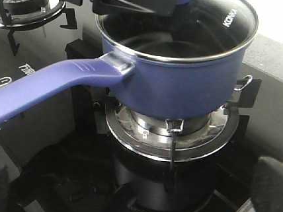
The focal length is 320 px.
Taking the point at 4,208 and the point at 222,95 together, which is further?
the point at 222,95

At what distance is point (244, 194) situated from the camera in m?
0.359

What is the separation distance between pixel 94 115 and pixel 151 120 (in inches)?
3.63

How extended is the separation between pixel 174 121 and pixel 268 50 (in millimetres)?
291

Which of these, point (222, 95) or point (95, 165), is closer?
point (222, 95)

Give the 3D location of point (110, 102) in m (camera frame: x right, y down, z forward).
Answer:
(-0.043, -0.005, 0.445)

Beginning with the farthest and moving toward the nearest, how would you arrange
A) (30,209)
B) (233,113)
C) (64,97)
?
(64,97), (233,113), (30,209)

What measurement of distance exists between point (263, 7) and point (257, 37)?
0.178 ft

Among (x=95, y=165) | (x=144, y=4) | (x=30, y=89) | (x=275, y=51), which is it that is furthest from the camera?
(x=275, y=51)

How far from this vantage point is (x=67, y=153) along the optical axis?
1.307ft

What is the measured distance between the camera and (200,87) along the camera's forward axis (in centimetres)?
31.6

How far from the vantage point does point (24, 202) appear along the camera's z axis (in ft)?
1.150

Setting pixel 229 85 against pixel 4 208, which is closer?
pixel 4 208

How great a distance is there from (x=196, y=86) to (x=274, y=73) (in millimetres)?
254

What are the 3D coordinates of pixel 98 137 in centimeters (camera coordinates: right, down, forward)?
(-5.6, 4.1, 41.6)

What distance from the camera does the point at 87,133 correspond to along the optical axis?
16.65 inches

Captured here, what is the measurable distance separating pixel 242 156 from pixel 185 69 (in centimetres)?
15.9

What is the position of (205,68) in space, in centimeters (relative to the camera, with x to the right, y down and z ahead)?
(5.9, -3.5, 29.9)

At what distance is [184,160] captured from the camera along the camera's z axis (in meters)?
0.383

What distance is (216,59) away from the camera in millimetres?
295

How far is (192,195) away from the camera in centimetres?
35.7

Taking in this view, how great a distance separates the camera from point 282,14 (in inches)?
21.63

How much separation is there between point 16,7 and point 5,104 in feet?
1.509
